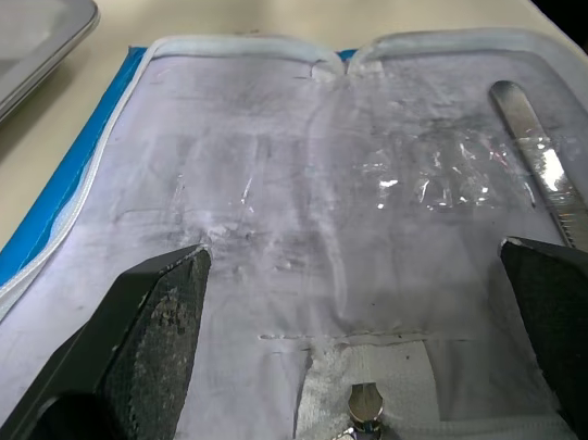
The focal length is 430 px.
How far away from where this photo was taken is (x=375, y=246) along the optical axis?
116 mm

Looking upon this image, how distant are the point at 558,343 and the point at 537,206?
0.053 m

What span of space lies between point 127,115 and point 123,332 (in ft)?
0.417

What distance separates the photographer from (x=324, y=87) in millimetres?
172

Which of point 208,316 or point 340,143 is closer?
point 208,316

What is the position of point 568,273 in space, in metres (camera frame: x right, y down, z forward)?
(0.048, 0.009, 0.072)

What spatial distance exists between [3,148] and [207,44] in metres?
0.092

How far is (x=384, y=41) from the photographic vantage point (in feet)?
0.599

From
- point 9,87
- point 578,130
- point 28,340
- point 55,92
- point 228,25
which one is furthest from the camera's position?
point 228,25

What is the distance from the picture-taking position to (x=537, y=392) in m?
0.085

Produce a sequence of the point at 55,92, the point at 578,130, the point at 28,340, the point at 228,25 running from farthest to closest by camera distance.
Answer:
the point at 228,25 → the point at 55,92 → the point at 578,130 → the point at 28,340

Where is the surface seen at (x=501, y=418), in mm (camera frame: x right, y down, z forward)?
(41, 39, 82)

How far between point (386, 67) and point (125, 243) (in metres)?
0.124

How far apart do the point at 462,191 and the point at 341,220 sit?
0.037 meters

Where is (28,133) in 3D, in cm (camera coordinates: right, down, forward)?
(-10.7, -3.5, 17.6)

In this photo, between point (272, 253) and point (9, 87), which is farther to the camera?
point (9, 87)

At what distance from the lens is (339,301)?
10.6 cm

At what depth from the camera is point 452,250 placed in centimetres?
11.1

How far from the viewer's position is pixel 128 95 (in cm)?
17.2

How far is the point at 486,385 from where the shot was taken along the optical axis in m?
0.087

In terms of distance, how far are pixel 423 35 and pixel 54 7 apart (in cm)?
17.4

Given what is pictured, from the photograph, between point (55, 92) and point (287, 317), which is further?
point (55, 92)

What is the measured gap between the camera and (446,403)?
86 mm
